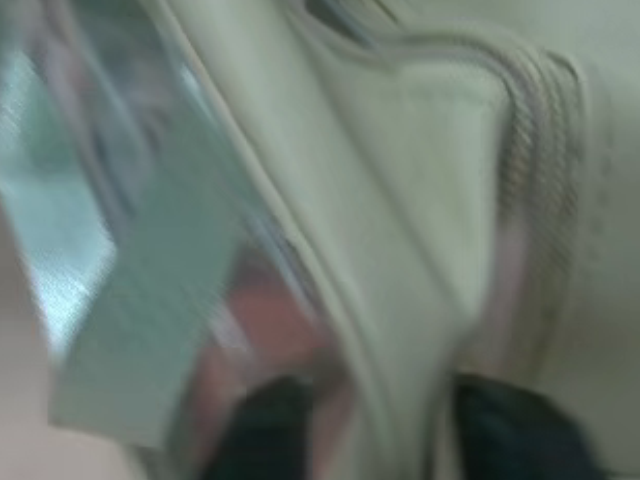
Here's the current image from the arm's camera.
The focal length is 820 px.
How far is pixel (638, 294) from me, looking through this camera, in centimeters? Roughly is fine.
11
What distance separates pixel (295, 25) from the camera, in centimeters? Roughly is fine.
11
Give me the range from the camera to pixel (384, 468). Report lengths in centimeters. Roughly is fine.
9
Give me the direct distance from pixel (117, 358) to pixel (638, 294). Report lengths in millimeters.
83
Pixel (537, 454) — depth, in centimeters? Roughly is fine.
8
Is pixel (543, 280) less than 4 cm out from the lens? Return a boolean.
false
